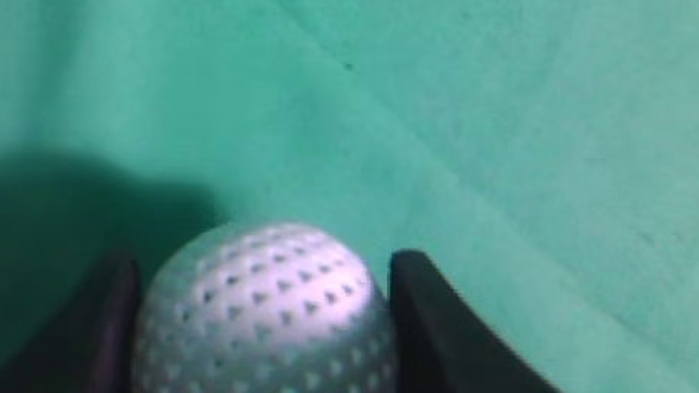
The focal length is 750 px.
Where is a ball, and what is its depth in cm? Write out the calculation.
Location: (265, 380)
Edges: (135, 350), (395, 350)
Apparent span = 395 - 135 = 260 px
True span ≈ 3.5 cm
Depth = focal length · true span / apparent span = 750 · 3.5 / 260 = 10.1 cm
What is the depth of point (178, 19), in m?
0.190
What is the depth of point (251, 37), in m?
0.188
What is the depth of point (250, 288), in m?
0.106
